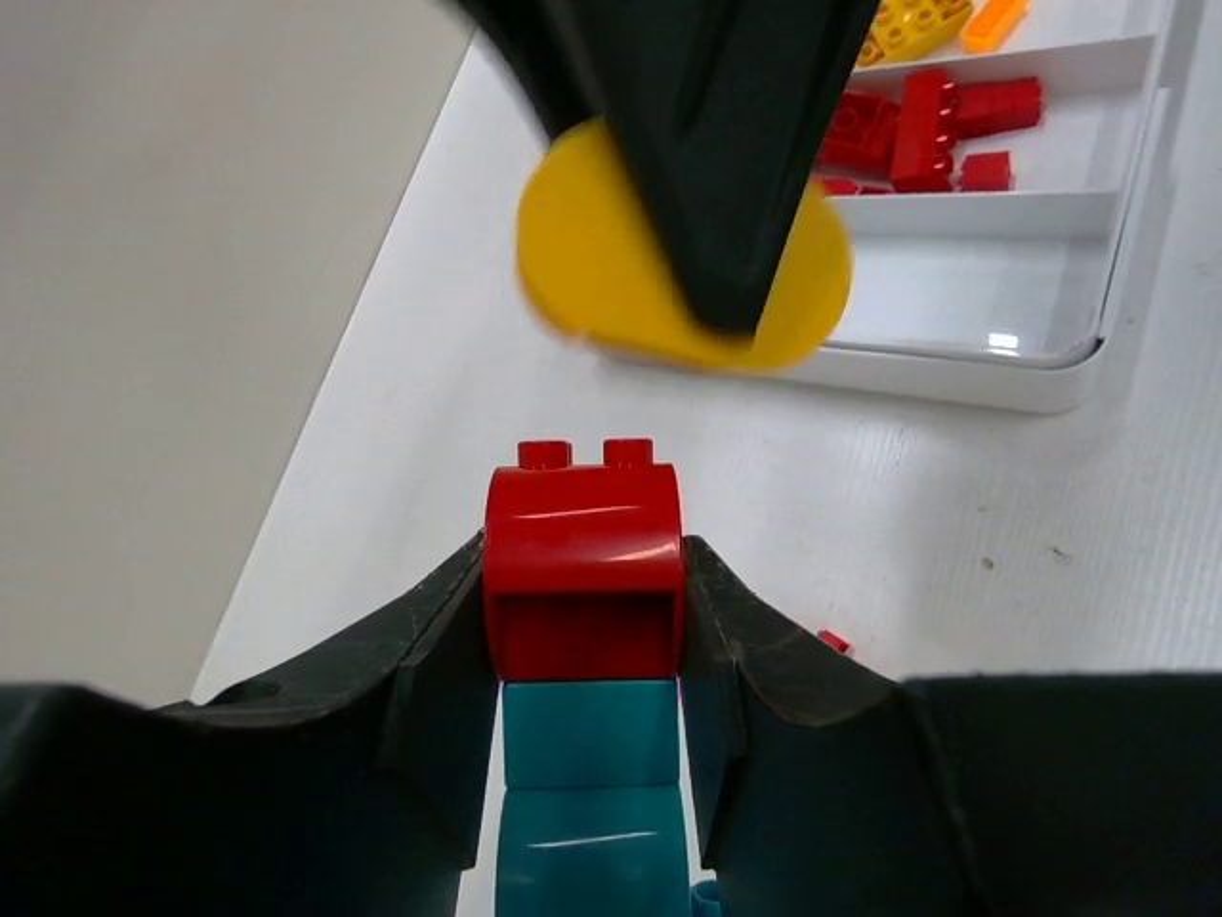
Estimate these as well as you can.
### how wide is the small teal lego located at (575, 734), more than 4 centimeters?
no

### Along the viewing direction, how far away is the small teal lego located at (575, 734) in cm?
It's 12.8 centimeters away.

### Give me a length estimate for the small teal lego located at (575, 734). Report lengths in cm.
around 3.0 centimeters

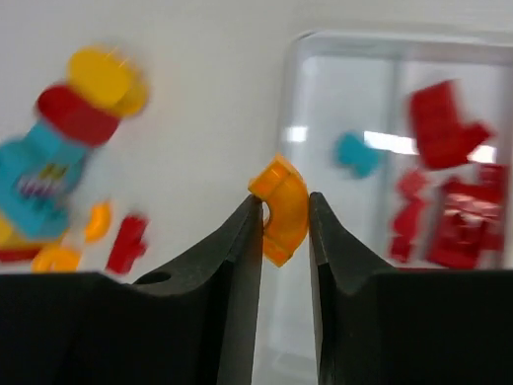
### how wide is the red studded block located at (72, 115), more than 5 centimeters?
no

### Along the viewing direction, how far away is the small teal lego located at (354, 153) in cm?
It's 27.6 centimeters away.

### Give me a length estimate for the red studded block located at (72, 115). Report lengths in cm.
around 6.4 centimeters

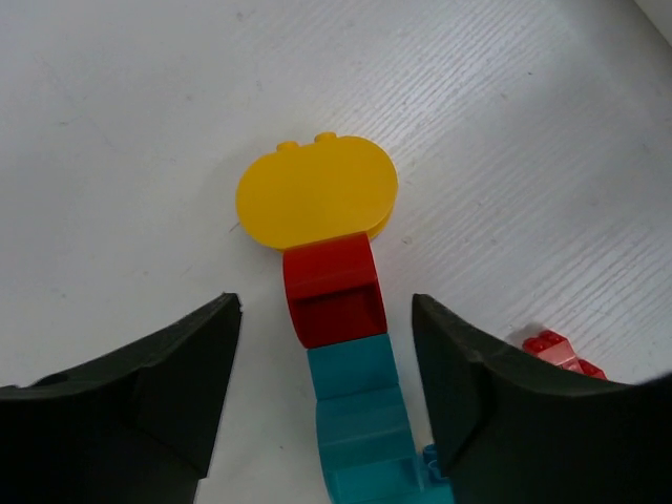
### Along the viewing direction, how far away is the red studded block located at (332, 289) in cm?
It's 14.0 centimeters away.

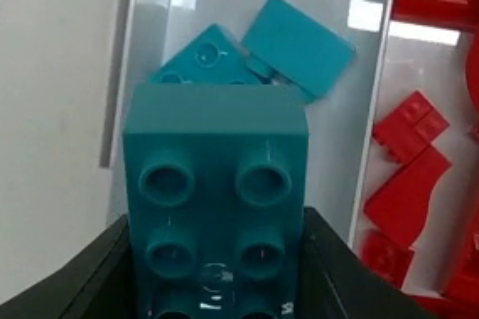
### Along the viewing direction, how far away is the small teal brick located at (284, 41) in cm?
It's 20.7 centimeters away.

